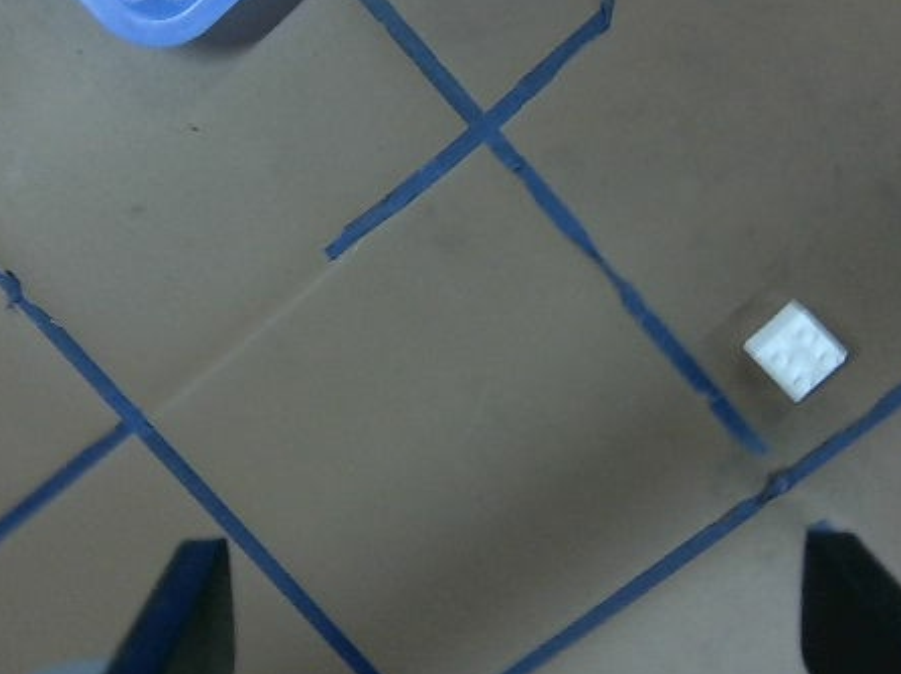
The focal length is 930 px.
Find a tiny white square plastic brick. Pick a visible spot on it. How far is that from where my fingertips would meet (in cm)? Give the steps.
Where the fingertips would meet: at (513, 562), depth ~ 16.0 cm
Tiny white square plastic brick: at (798, 354), depth ~ 45.6 cm
Ahead = object depth - fingertip depth = 45.6 - 16.0 = 29.6 cm
Right of the fingertips ~ 15.9 cm
Down from the fingertips ~ 1.0 cm
Total distance = sqrt(ahead**2 + right**2 + down**2) = sqrt(29.6**2 + 15.9**2 + 1.0**2) = 33.6 cm
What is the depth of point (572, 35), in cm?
44.8
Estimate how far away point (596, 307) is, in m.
0.47
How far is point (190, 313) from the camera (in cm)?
48.2
